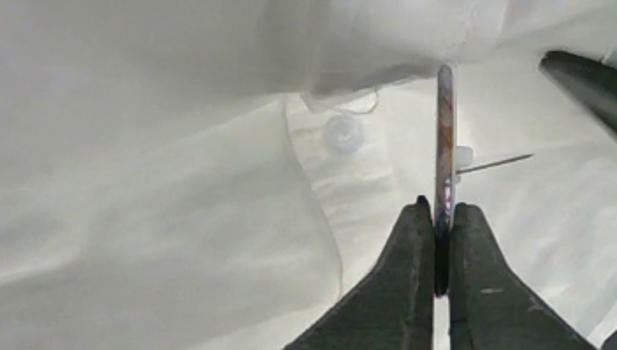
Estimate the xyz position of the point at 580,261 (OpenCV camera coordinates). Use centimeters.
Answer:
(11.6, 3.7, 31.1)

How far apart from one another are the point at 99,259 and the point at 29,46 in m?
0.059

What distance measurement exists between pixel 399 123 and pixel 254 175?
49mm

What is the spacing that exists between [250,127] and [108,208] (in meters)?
0.044

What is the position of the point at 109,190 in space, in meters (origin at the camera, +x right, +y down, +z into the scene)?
(-0.052, 0.004, 0.218)

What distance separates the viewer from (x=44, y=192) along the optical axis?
0.212 meters

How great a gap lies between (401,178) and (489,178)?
2.34 inches

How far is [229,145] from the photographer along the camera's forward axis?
0.227m

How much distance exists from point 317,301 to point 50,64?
0.098m

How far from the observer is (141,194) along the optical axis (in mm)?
222

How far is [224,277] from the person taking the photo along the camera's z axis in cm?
22.6

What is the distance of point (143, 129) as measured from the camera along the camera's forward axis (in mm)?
217

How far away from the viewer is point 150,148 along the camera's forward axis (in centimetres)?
21.9

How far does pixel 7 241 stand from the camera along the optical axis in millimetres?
210

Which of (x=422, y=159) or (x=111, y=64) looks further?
(x=422, y=159)

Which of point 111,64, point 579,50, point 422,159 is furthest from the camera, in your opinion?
point 422,159

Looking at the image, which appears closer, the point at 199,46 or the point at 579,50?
the point at 579,50

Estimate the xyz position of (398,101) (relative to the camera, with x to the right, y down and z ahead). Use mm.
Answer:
(29, -24, 241)

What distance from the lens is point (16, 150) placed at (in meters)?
0.206

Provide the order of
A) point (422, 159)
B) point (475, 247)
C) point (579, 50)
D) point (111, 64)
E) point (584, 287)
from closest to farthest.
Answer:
point (475, 247) < point (579, 50) < point (111, 64) < point (422, 159) < point (584, 287)

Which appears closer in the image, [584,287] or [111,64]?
[111,64]

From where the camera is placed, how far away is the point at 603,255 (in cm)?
31.2

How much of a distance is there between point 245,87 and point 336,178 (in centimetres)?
3.9
